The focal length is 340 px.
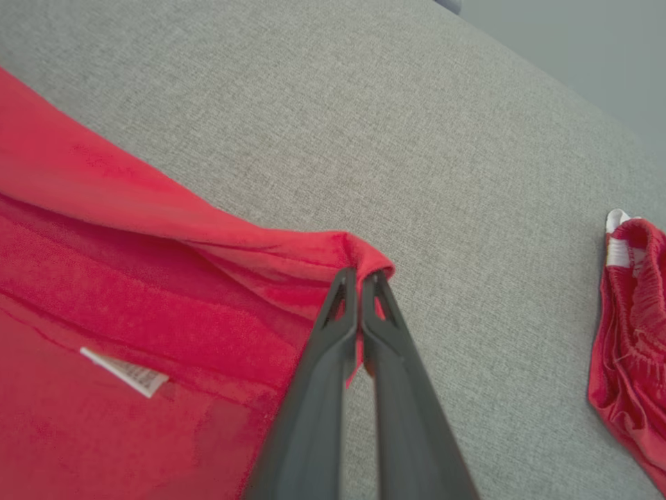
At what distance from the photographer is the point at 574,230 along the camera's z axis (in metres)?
0.227

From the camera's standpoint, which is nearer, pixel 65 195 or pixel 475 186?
pixel 65 195

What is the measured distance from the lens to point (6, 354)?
132mm

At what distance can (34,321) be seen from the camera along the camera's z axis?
13.7 cm

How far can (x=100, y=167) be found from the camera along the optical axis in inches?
6.31

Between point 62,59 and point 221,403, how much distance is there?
192 mm

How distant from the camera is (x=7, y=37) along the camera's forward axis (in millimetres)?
173

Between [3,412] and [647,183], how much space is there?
438 millimetres

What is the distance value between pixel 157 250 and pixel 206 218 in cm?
2.6

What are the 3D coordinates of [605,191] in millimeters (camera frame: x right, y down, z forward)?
(210, -45, 252)

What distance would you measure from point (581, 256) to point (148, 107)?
27.6 cm

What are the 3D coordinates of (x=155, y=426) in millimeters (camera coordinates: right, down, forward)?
(-71, 70, 137)

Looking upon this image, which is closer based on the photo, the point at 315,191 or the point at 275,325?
the point at 275,325

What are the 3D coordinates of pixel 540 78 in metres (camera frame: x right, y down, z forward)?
(0.182, -0.150, 0.289)

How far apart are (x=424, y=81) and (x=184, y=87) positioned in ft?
0.512

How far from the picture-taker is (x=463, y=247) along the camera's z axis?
7.77 inches

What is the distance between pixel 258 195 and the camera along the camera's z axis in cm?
17.7

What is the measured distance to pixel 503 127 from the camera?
0.798ft

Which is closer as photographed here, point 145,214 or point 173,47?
point 145,214

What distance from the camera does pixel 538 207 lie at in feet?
0.736

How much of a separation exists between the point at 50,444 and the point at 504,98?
33.2 centimetres
